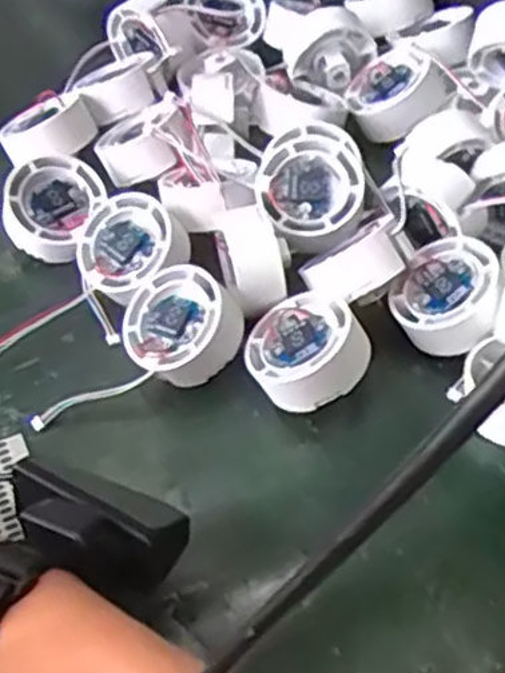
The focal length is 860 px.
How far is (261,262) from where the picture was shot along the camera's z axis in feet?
1.371

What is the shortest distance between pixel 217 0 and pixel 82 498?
0.379 m

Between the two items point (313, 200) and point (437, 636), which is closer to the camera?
point (437, 636)

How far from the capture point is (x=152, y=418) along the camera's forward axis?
41.2 cm

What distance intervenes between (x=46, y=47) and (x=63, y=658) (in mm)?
544

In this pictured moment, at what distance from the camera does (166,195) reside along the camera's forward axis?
1.506ft

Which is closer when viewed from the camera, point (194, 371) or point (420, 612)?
point (420, 612)

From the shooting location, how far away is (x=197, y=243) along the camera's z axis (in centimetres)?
46.1

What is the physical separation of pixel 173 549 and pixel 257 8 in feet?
1.252

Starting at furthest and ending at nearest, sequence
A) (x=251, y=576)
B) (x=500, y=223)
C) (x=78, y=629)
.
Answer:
(x=500, y=223), (x=251, y=576), (x=78, y=629)

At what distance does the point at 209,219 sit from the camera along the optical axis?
44.4cm

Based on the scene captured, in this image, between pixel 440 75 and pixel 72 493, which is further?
pixel 440 75

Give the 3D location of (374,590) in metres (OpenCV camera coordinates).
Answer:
(0.050, 0.105, 0.349)

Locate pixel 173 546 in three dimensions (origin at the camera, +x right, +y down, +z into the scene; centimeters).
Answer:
(-3.1, 8.3, 33.1)

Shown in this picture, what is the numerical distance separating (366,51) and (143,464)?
0.301 metres

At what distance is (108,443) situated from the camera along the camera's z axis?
0.406 meters

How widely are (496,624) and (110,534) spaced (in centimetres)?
15.8

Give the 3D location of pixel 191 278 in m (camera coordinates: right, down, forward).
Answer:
(-0.029, -0.028, 0.414)

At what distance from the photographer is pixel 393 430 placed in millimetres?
398

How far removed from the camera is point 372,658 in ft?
1.101

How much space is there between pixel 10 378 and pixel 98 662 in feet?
0.657

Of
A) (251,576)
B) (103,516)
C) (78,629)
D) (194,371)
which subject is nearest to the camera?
(78,629)

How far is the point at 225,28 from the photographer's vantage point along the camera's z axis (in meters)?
0.568
